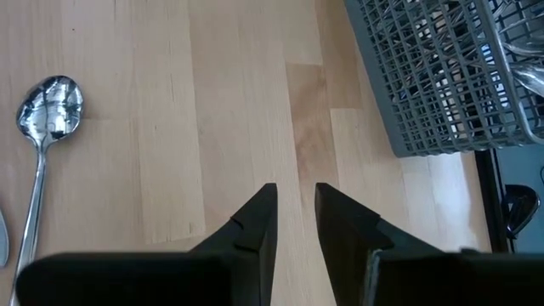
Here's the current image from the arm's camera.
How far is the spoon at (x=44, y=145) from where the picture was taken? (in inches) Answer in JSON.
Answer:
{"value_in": 7.5}
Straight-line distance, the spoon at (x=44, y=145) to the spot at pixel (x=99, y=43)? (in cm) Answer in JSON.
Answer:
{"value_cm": 8.8}
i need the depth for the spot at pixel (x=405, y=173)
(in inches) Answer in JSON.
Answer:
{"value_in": 13.1}
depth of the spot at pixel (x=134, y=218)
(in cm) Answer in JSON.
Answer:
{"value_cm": 20.9}
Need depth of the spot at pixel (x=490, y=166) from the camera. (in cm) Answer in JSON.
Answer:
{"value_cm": 38.8}
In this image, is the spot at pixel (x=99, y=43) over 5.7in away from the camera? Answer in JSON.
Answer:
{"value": true}
